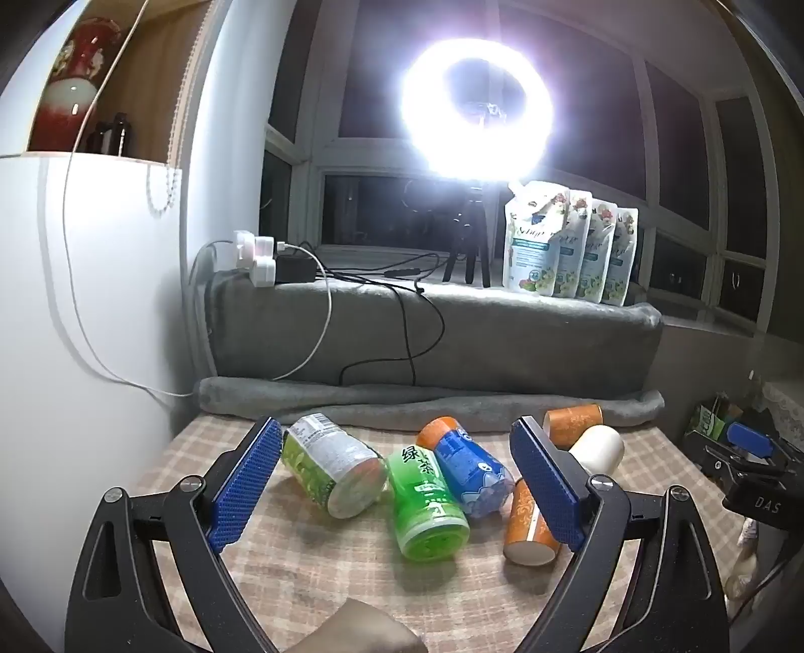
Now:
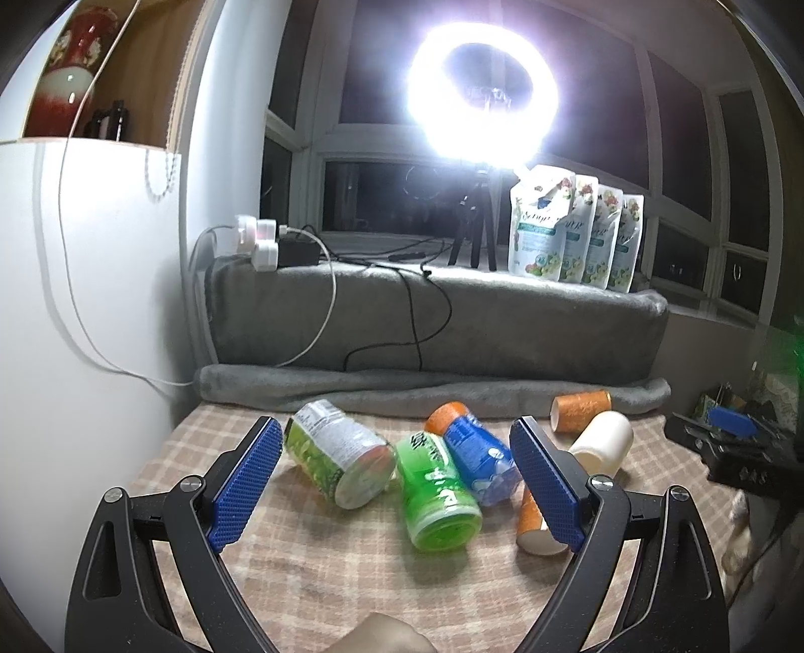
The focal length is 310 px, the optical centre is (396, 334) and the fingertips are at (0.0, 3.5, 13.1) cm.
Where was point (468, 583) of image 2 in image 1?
[455, 591]
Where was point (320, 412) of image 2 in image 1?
[315, 425]
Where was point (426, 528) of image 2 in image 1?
[414, 538]
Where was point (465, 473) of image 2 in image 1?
[454, 486]
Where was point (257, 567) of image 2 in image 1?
[252, 573]
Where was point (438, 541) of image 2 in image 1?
[426, 550]
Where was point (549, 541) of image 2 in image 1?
[538, 550]
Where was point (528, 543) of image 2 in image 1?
[515, 554]
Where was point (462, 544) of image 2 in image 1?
[449, 554]
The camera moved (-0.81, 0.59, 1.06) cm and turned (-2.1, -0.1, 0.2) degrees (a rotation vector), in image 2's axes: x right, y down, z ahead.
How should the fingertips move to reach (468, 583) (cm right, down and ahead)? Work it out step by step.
Match in image 1: (455, 591)
Lens distortion: too large to triangulate
Estimated depth ≈ 19.4 cm
Right of the camera ≈ 6.1 cm
Down from the camera ≈ 21.0 cm
Offset = (right, down, depth) − fingertips = (6.1, 21.0, 19.4) − (0.0, 3.5, 13.1) = (6.1, 17.5, 6.3) cm
If I closed now, would that point be between the fingertips? no
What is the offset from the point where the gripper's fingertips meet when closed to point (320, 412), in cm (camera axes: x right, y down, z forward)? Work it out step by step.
Match in image 1: (315, 425)
Lens distortion: small
Corrected for the turn = (315, 425) rotated by (2.1, 0.1, -0.2) degrees = (317, 413)
Shift in x = 317 − 320 = -3 px, too small to triangulate
Estimated depth ≈ 29.6 cm
Right of the camera ≈ -7.6 cm
Down from the camera ≈ 7.7 cm
Offset = (right, down, depth) − fingertips = (-7.6, 7.7, 29.6) − (0.0, 3.5, 13.1) = (-7.6, 4.2, 16.5) cm
If I closed now, would that point be between the fingertips? no
